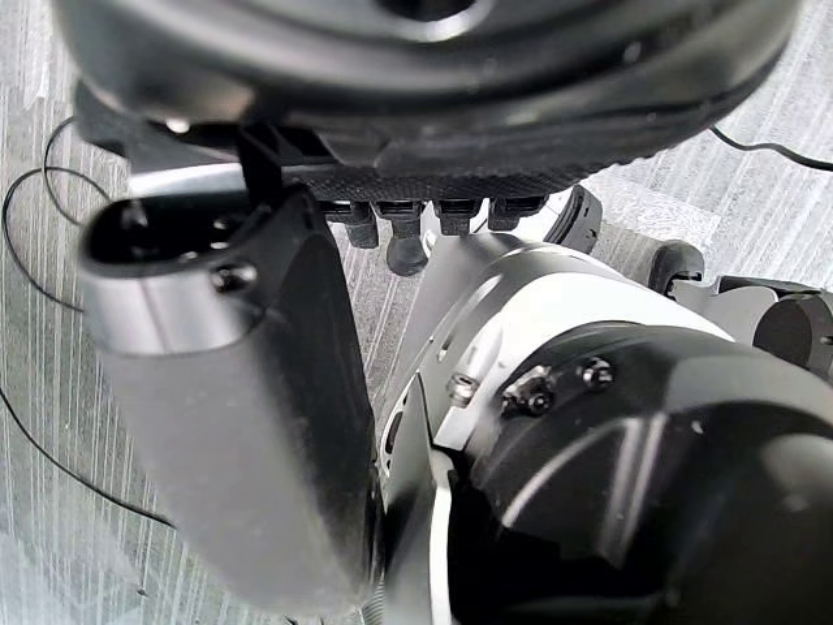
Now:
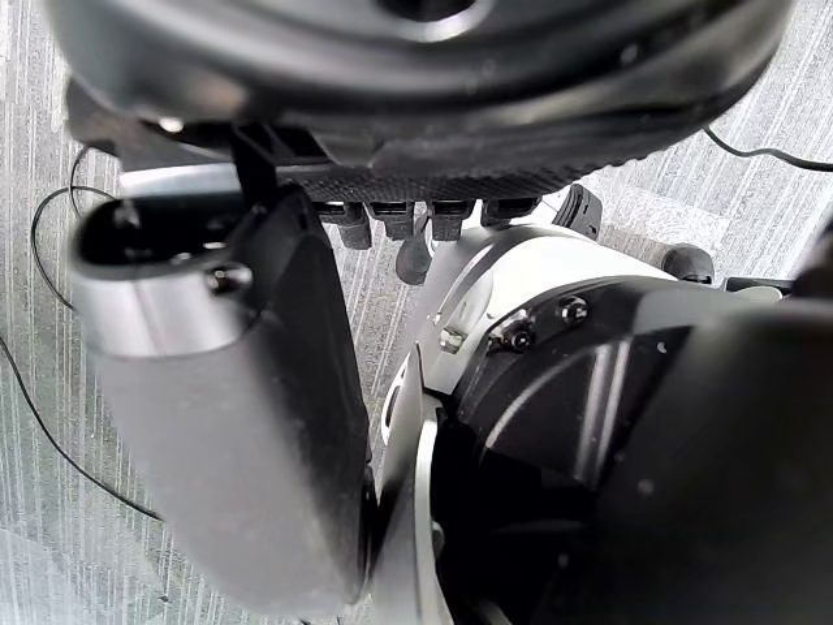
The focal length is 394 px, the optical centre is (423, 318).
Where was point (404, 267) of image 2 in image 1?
[394, 258]
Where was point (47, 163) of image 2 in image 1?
[19, 142]
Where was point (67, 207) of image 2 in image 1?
[40, 189]
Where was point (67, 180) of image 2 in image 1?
[40, 160]
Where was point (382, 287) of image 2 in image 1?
[371, 278]
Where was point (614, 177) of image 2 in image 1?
[610, 171]
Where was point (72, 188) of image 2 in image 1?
[46, 168]
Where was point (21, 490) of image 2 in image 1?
out of view
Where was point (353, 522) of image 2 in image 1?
on the gripper
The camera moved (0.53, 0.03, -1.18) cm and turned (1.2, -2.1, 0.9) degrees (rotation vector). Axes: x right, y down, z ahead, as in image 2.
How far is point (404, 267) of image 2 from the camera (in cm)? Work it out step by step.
Match in image 1: (394, 258)
Lens distortion: small
Corrected for the turn = (394, 258) rotated by (-1.2, 2.1, -0.9) degrees = (408, 267)
Shift in x = 408 - 404 = 4 px, too small to triangulate
Depth by eye ≈ 65.0 cm
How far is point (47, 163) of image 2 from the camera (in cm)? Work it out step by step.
Match in image 1: (19, 142)
Lens distortion: too large to triangulate
Depth by eye ≈ 66.5 cm
